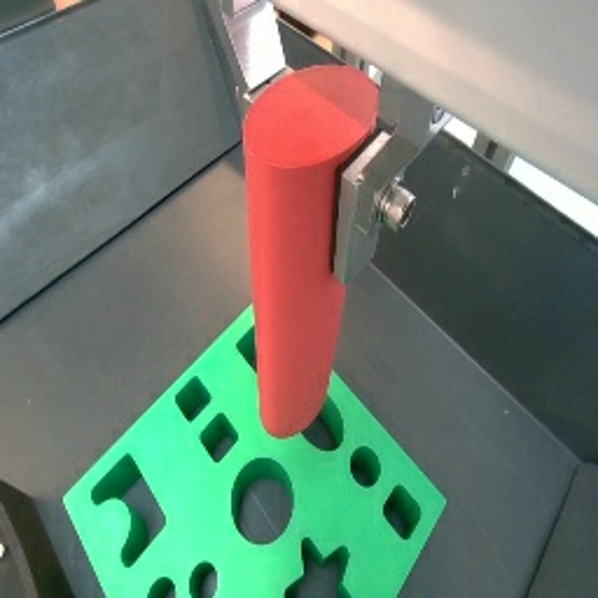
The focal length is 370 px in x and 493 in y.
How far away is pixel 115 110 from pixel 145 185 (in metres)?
0.080

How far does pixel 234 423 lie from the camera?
33.2 cm

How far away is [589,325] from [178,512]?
38.3 cm

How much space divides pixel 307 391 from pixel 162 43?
48.0cm

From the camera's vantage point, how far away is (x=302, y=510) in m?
0.302

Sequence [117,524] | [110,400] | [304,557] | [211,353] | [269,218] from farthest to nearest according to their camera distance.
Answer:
1. [110,400]
2. [211,353]
3. [304,557]
4. [117,524]
5. [269,218]

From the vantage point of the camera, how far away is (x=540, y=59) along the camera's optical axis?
6.0cm

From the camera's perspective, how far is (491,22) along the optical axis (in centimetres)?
6.3

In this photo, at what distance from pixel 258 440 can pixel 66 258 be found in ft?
1.056

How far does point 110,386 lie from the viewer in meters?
0.397

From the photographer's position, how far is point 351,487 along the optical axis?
311 millimetres

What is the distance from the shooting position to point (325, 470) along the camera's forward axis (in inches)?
12.47

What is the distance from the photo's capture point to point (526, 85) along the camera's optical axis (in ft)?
0.207

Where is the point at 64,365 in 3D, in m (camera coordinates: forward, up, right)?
(0.407, -0.056, -0.257)

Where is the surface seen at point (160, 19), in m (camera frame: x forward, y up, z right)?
(0.497, 0.288, -0.182)

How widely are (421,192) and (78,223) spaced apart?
1.395ft

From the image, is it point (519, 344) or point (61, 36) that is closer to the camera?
point (519, 344)

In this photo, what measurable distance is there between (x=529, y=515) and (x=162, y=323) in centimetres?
41.7

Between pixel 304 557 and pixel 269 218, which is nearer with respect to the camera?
pixel 269 218

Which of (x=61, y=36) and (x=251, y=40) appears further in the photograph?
(x=61, y=36)

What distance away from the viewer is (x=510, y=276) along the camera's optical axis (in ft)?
1.195

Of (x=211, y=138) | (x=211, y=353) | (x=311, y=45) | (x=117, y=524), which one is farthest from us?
(x=211, y=138)

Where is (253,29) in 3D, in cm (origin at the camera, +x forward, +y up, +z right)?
(11.8, 6.6, -1.3)
